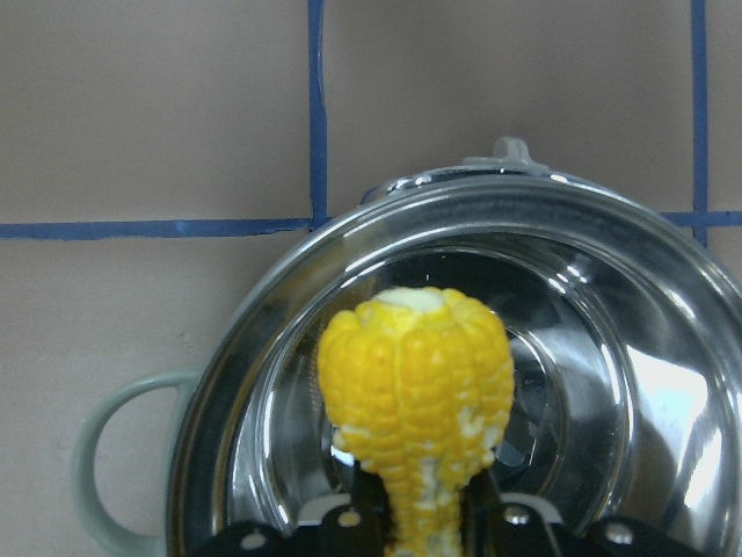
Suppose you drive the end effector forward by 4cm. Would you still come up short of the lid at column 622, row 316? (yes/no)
yes
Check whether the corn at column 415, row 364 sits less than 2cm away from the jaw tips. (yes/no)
no
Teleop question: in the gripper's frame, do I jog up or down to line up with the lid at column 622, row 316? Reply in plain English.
In the end effector's frame, pointing straight at the lid at column 622, row 316 requires the gripper to move up.
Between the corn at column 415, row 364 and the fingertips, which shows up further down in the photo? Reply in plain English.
In the photo, the fingertips appear further down.
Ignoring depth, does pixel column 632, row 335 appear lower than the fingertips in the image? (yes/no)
No.
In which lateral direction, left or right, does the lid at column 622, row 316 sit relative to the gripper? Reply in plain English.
Aligning the TCP with the lid at column 622, row 316 requires a shift to the right.
